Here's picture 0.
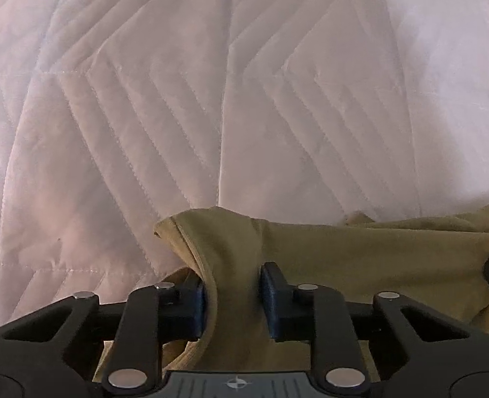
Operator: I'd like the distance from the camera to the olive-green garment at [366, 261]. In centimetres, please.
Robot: 18.1
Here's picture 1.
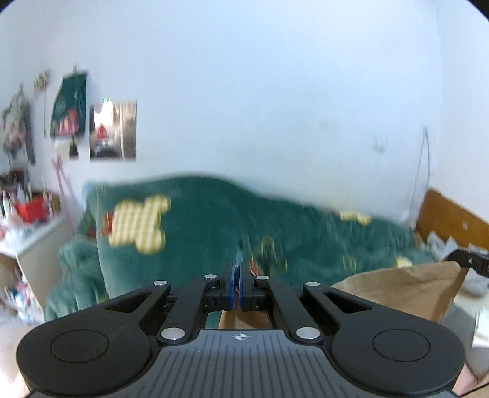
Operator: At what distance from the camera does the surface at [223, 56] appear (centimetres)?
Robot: 84.8
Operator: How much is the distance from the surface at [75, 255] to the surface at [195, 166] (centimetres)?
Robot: 70.8
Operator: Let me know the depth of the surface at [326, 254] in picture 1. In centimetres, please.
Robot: 75.9
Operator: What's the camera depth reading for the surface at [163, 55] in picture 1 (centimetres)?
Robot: 83.6
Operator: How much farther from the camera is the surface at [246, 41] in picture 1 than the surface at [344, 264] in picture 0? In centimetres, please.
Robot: 63.4
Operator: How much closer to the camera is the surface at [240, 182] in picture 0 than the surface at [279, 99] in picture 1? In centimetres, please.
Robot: 72.3
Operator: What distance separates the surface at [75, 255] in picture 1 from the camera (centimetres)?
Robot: 80.3
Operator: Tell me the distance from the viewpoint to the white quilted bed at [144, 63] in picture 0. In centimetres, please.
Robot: 22.0
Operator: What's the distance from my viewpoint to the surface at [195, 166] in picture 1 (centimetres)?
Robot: 106.6
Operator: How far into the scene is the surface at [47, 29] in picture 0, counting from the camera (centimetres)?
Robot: 21.7
